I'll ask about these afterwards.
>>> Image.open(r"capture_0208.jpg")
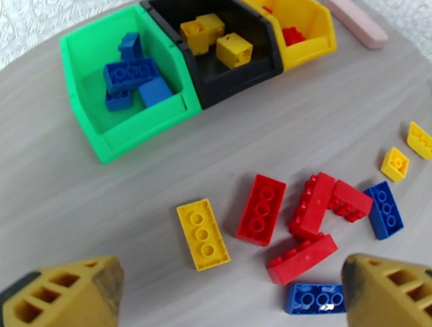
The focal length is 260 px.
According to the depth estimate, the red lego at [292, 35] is 34.2 centimetres from the camera.
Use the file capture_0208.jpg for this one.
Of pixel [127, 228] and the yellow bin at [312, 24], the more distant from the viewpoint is the yellow bin at [312, 24].
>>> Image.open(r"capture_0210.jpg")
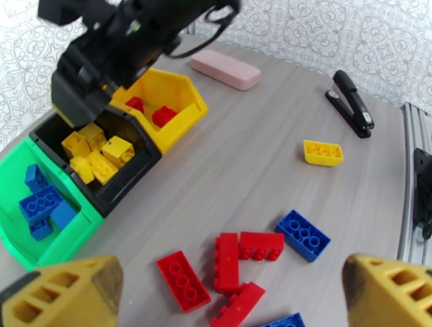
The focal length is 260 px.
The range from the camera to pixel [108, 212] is 28.2 centimetres.
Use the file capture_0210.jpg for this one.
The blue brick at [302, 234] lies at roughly 28.5 centimetres from the camera.
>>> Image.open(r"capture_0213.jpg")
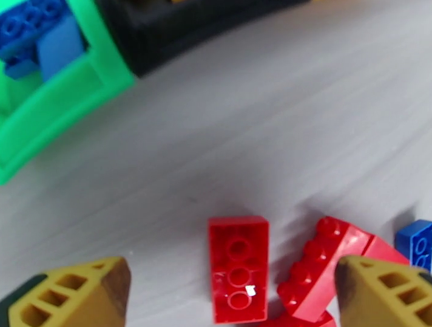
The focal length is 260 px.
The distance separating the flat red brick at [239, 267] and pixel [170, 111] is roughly 9.9 centimetres.
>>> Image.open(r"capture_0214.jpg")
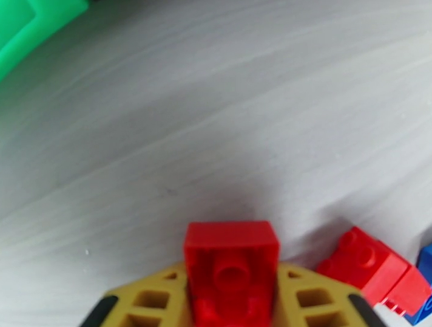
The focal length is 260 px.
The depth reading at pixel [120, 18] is 8.4 centimetres.
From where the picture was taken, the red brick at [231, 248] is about 7.6 centimetres away.
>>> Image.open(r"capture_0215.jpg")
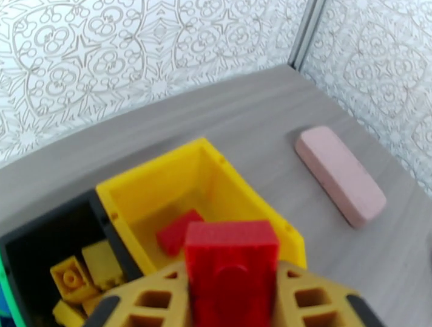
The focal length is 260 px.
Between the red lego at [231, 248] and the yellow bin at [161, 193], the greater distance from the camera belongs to the yellow bin.
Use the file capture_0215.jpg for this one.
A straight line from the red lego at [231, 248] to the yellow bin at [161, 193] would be 19.4 centimetres long.
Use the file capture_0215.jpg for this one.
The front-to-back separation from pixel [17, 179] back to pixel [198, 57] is 14.8 centimetres.
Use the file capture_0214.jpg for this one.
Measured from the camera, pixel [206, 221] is 10.1 centimetres away.
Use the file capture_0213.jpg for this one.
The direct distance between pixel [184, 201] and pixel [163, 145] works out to 3.6 centimetres.
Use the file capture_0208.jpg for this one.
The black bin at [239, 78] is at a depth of 27.5 centimetres.
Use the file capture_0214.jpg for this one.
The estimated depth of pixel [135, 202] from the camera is 9.8 centimetres.
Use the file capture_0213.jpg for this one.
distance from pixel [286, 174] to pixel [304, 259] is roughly 5.5 centimetres
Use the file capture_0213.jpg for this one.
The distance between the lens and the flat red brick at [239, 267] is 12.9 centimetres.
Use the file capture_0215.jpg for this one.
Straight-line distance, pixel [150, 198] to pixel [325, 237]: 21.3 centimetres.
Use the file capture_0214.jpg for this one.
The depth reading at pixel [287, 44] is 8.9 centimetres.
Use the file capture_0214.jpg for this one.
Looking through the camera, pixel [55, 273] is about 10.4 centimetres away.
